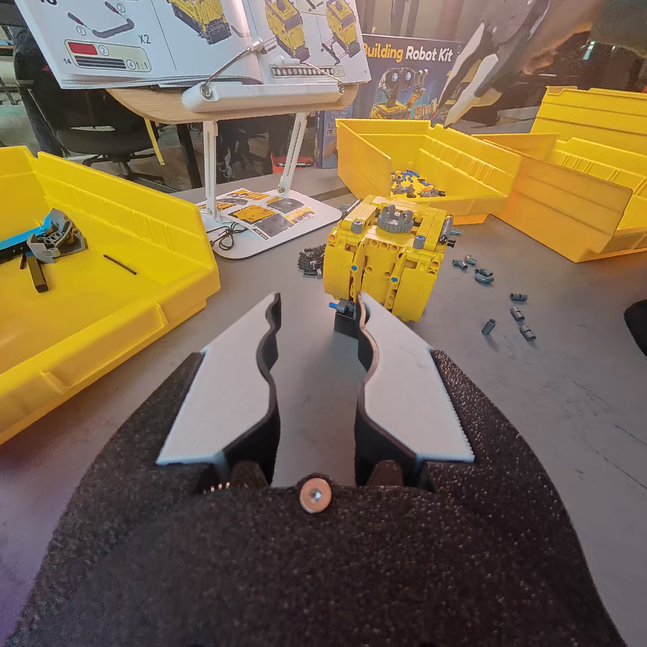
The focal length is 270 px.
Measured from the camera, the farther of the spot at pixel [156, 140] and the spot at pixel [613, 412] is the spot at pixel [156, 140].
distance from the yellow model near [381, 259] to the spot at pixel [336, 287] is roughly 2 inches
Looking through the camera, the yellow model near [381, 259] is about 9 inches away.
The estimated depth of the spot at pixel [408, 33] from the camera is 22 inches.
